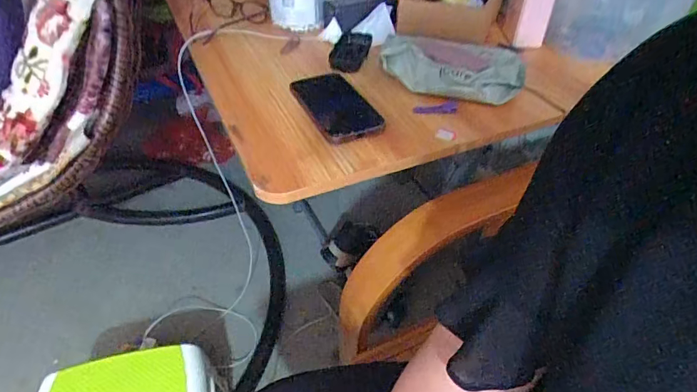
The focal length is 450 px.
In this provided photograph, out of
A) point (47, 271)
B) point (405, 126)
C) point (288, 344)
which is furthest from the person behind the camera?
point (47, 271)

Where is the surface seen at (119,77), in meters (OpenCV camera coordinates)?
(-0.335, -0.173, 0.652)

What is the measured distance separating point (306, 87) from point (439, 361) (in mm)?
425

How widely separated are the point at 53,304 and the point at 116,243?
0.219m

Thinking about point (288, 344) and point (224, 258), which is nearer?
point (288, 344)

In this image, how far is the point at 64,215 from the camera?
129.6cm

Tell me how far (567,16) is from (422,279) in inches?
19.50

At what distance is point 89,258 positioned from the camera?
128.6cm

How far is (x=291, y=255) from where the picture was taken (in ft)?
3.944

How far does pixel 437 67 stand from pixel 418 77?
0.030 metres

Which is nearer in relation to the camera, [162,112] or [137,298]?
[137,298]

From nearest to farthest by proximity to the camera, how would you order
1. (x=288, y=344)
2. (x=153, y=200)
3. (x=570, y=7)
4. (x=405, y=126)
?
1. (x=405, y=126)
2. (x=570, y=7)
3. (x=288, y=344)
4. (x=153, y=200)

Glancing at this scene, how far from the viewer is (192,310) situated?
110.5 cm

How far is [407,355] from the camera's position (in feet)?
2.232

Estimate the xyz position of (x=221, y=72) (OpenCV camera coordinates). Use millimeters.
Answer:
(-194, -187, 679)

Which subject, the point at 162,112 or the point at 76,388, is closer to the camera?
the point at 76,388

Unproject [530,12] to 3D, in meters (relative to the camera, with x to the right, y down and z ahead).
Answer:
(0.297, -0.300, 0.727)

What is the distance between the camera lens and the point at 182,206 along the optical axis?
1515mm

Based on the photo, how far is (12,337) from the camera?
114.9 cm

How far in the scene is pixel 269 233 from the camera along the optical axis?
3.948ft

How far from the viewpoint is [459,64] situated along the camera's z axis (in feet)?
2.094

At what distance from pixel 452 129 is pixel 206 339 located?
827 mm

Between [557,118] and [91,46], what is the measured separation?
2.083 ft
